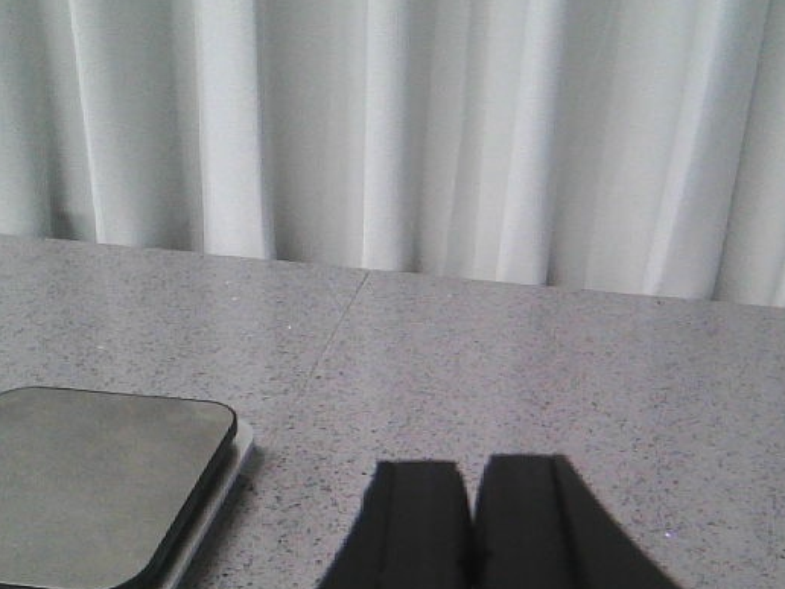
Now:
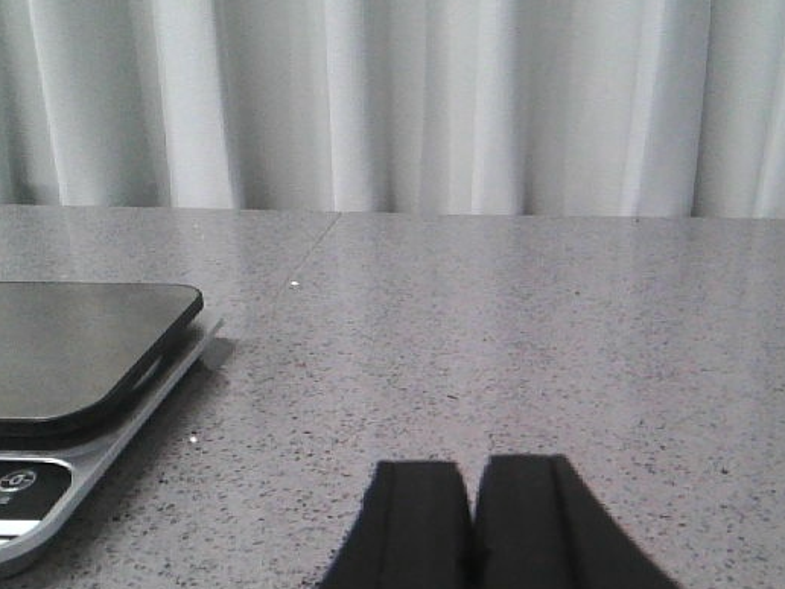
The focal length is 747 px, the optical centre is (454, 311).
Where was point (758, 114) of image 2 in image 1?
out of view
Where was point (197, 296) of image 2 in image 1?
[231, 420]
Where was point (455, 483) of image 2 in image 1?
on the gripper
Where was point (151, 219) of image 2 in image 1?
[184, 270]
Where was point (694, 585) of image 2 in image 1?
out of view
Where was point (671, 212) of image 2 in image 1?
[693, 294]
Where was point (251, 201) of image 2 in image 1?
[282, 246]
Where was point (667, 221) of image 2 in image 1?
[688, 303]
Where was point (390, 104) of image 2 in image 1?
[423, 169]
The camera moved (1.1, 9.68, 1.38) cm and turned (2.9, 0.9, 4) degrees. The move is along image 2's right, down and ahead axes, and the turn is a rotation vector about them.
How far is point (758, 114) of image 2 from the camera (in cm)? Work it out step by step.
Match in image 1: out of view, so can't triangulate
Depth by eye ≈ 67.6 cm
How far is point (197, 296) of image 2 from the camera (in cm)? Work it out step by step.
Match in image 1: (231, 420)
Lens distortion: small
With the camera's turn undone = (231, 420) rotated by (-2.9, -0.9, -4) degrees = (226, 476)
Shift in y = 476 − 296 = 180 px
Pixels from centre = 476 − 311 = 165 px
Depth = (focal length × move down − pixels from centre × move ahead) ÷ shift = (747 × 9.68 − 165 × 1.38) ÷ 180 = (7230.96 − 227.7) ÷ 180 = 7003.26 ÷ 180 = 38.9 cm
